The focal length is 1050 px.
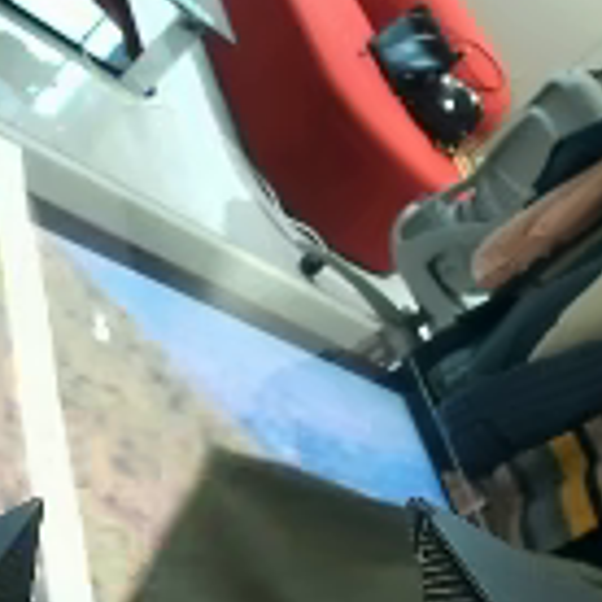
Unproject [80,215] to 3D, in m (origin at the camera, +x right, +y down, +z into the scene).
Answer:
(-0.205, -0.080, 0.969)

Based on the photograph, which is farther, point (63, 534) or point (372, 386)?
point (372, 386)

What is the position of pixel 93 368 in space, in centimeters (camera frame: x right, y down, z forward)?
(-16.2, 5.3, 81.2)

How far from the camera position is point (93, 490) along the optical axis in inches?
28.07

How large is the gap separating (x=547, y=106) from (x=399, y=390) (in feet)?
8.721

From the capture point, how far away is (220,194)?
3.546 m

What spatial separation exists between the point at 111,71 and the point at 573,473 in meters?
2.562

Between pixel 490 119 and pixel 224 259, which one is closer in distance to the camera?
pixel 224 259

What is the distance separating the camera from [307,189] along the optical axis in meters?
4.156

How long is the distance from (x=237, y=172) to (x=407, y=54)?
1.547 m

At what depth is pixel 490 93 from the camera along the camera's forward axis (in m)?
5.198

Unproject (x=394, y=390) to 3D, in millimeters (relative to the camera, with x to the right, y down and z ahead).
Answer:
(113, 109, 1287)

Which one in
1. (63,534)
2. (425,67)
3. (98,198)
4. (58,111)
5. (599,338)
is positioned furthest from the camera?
(425,67)

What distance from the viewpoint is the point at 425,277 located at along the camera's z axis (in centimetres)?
374.3

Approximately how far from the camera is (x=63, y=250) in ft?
2.937

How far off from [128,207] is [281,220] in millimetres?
2811

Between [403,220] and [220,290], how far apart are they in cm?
284.4

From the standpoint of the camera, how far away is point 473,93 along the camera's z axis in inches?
200.11

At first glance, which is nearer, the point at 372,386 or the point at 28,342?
the point at 28,342

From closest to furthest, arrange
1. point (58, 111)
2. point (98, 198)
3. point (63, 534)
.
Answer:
point (63, 534) → point (98, 198) → point (58, 111)

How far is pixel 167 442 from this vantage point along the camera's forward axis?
2.704 ft

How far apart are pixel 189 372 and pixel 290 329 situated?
26.5cm

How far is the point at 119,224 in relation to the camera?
1028 millimetres
